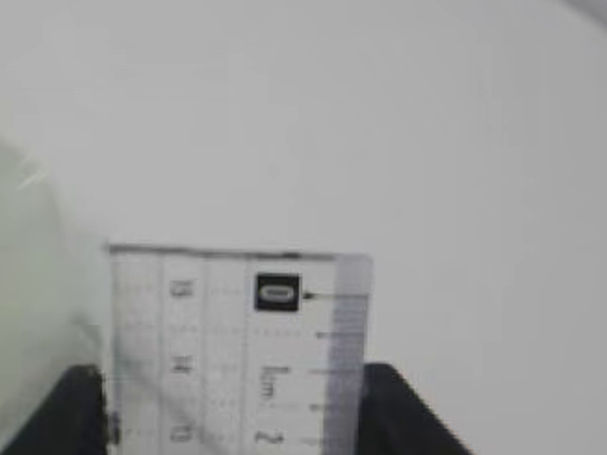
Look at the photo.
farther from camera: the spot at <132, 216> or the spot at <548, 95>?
the spot at <548, 95>
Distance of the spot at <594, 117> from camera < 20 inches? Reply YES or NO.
NO
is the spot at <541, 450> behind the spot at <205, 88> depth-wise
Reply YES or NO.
NO
